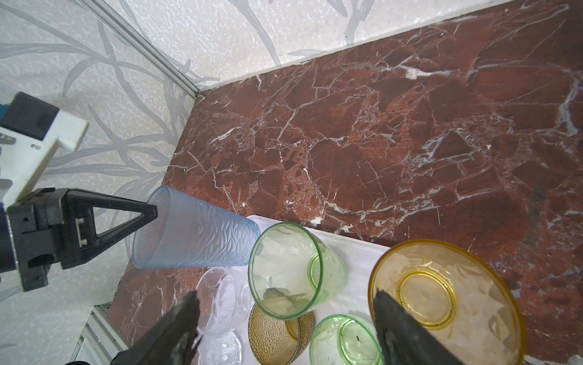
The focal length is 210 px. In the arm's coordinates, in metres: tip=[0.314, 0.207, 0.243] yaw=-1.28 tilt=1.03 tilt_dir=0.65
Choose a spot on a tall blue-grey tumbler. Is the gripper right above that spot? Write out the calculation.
Tall blue-grey tumbler: pixel (197, 234)
Where the gripper would land: (372, 298)
Error right in the image ~ -0.145 m
Error up in the image ~ 0.056 m
Image right, in the arm's axes = (cos(yaw), sin(yaw)) = (cos(-1.28), sin(-1.28)) = (0.287, -0.958)
Image up, in the arm's axes = (-sin(yaw), cos(yaw)) = (0.958, 0.287)
Move = error right * image right + error up * image up = -0.145 * (0.287, -0.958) + 0.056 * (0.958, 0.287) = (0.012, 0.155) m
New position = tip + move = (0.314, 0.207) + (0.012, 0.155) = (0.326, 0.362) m
Distance to move = sqrt(0.012**2 + 0.155**2) = 0.155 m
Lined up (within 0.02 m)? 0.155 >= 0.02, so no
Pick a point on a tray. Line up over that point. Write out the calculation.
Tray: pixel (361, 254)
Where the gripper would land: (372, 298)
Error right in the image ~ -0.005 m
Error up in the image ~ 0.052 m
Image right, in the arm's axes = (cos(yaw), sin(yaw)) = (cos(-1.28), sin(-1.28)) = (0.287, -0.958)
Image up, in the arm's axes = (-sin(yaw), cos(yaw)) = (0.958, 0.287)
Move = error right * image right + error up * image up = -0.005 * (0.287, -0.958) + 0.052 * (0.958, 0.287) = (0.048, 0.020) m
New position = tip + move = (0.314, 0.207) + (0.048, 0.020) = (0.362, 0.227) m
Distance to move = sqrt(0.048**2 + 0.020**2) = 0.052 m
Lined up already (within 0.02 m)? 0.052 >= 0.02, so no
